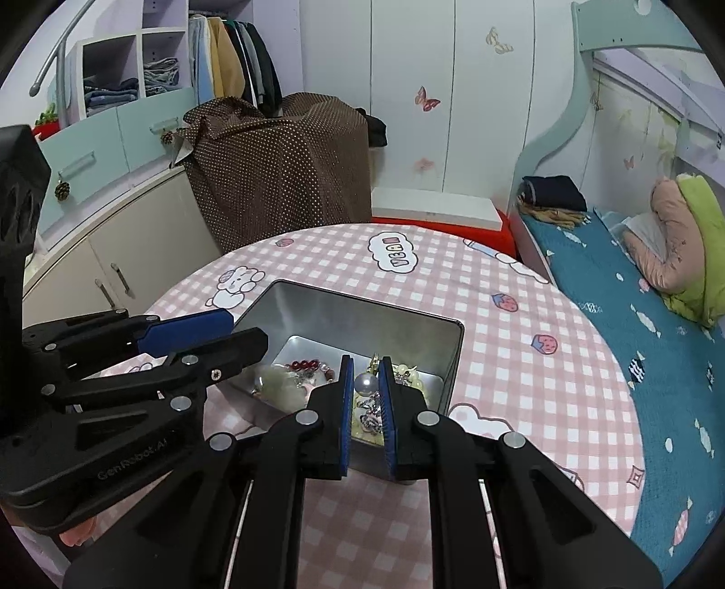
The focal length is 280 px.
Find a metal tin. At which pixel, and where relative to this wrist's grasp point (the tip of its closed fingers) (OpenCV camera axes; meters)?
(453, 363), offset (0.053, 0.004, 0.027)

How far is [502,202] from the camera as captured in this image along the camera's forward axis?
1315 millimetres

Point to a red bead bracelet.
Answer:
[305,365]

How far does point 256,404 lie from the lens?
0.14 meters

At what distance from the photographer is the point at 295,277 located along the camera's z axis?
323mm

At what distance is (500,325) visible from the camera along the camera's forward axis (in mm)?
255

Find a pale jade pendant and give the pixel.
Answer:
[277, 382]

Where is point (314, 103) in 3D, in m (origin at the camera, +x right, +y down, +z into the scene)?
(-0.199, -0.792, 0.954)

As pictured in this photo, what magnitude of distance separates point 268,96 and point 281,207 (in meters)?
0.75

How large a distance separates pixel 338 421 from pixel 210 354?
6.3cm

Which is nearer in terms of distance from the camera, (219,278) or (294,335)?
(294,335)

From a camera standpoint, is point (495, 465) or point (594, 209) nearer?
point (495, 465)

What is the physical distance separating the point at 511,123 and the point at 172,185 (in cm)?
146.1

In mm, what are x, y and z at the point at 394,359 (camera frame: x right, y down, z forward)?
(26, 51, 219)

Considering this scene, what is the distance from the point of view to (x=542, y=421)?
173 mm

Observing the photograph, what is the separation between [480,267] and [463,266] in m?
0.02

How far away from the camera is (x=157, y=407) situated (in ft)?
0.20

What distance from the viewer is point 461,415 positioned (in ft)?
0.62

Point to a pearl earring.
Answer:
(365, 384)

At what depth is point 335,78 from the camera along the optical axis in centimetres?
107.7

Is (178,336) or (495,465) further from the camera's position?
(178,336)
